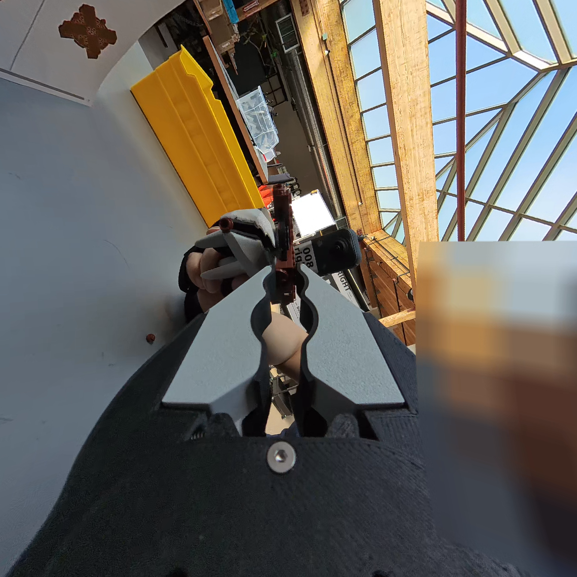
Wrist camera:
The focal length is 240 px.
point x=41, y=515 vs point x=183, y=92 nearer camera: point x=41, y=515
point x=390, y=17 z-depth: 123.6 in
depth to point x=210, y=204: 17.9 in
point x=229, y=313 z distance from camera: 3.8 in
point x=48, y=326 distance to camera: 5.9 in
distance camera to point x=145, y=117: 15.2 in
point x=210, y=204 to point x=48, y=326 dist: 14.0 in
